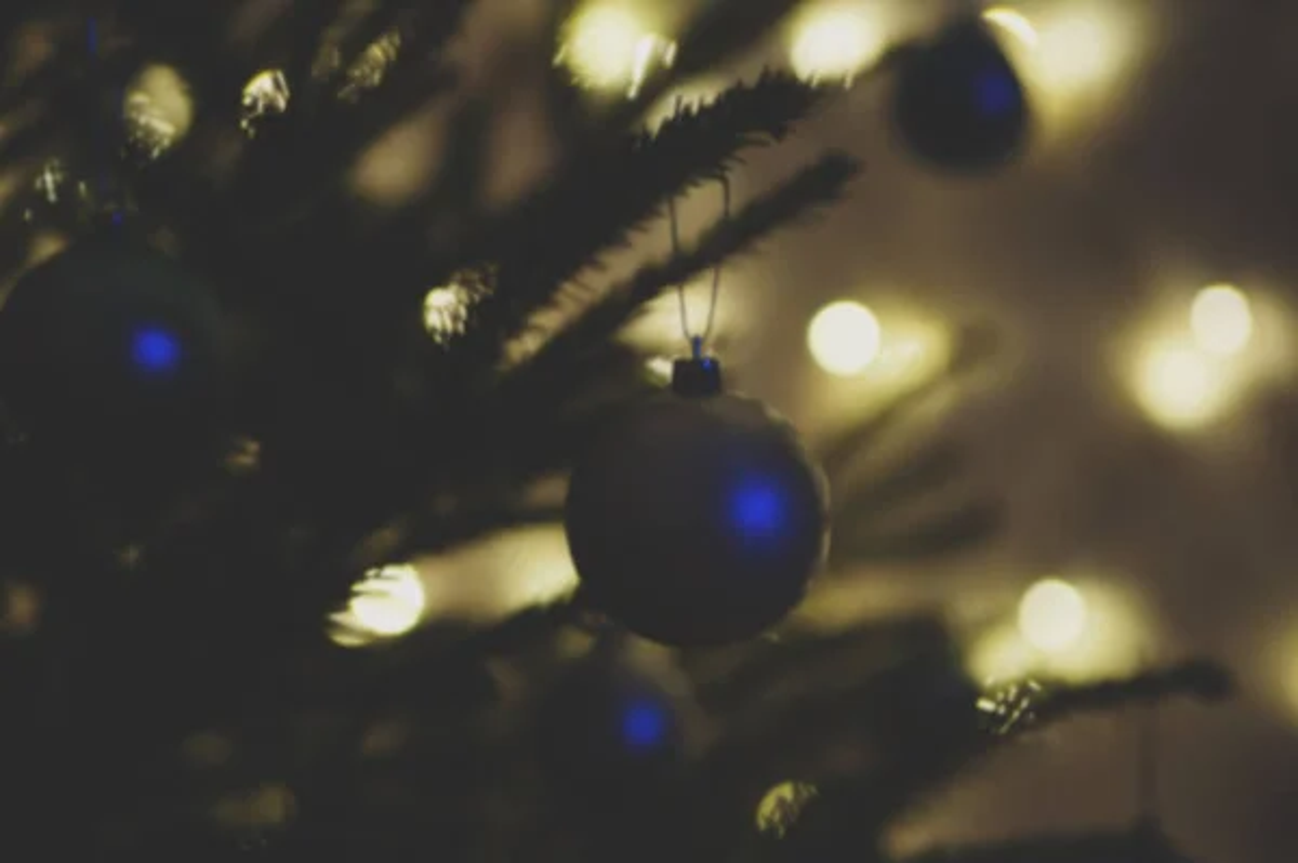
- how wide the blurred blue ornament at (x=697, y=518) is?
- 6 centimeters
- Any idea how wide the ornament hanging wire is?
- 1 centimeter
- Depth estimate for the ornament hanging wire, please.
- 45 centimeters
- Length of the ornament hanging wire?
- 6 centimeters
